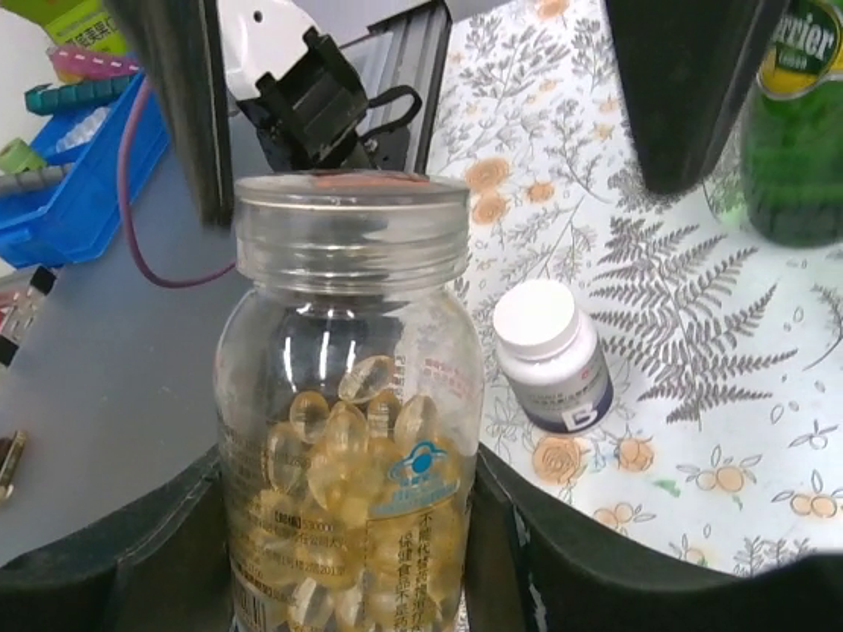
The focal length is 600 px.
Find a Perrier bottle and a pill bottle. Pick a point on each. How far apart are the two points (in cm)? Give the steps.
Perrier bottle: at (793, 113), depth ≈ 26.7 cm
Pill bottle: at (547, 342), depth ≈ 27.1 cm
Gap in the image plane ≈ 15.2 cm
Depth gap = 27.1 - 26.7 = 0.4 cm
Total distance = sqrt(gap in the image plane^2 + depth gap^2) = sqrt(15.2^2 + 0.4^2) = 15.2 cm
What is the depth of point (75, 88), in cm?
84.6
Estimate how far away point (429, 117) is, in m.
0.556
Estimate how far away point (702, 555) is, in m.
0.273
